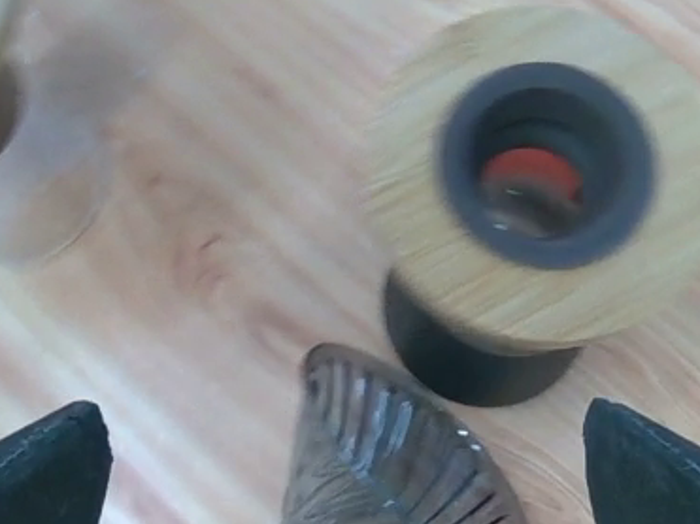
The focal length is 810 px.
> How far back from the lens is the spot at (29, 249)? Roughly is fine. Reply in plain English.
Approximately 374 mm.
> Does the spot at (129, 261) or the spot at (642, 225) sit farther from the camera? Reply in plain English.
I'd go with the spot at (129, 261).
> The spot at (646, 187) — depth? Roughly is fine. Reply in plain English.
About 224 mm.
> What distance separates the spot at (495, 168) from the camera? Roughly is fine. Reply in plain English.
Looks like 251 mm.
